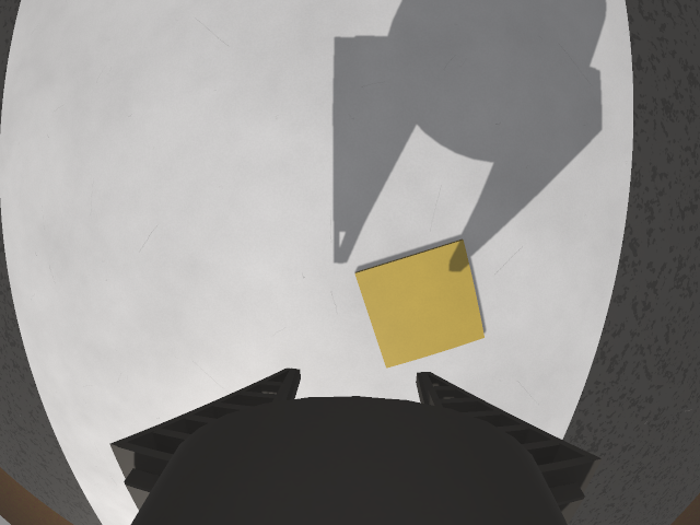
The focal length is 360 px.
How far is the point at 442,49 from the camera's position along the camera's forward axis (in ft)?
0.428

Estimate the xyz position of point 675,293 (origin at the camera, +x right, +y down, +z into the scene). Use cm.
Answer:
(19.8, 1.9, 15.4)

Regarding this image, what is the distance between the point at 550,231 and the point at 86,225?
232mm

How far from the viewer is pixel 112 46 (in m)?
0.130

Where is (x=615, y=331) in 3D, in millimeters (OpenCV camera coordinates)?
(149, 39, 160)

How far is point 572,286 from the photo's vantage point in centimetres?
15.4

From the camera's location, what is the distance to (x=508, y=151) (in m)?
0.140

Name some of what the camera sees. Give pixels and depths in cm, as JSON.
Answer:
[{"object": "tile", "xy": [421, 303], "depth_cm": 15.5}]

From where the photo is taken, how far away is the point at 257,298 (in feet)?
0.523

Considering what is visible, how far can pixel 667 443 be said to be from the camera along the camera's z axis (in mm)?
184

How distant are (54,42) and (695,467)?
2.034ft

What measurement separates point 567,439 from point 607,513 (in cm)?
14.6

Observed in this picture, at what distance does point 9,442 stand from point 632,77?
56.6 centimetres

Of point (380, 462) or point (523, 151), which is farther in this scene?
point (523, 151)

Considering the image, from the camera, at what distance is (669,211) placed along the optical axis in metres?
0.143

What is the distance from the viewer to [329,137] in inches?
5.57

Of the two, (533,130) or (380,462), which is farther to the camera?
(533,130)
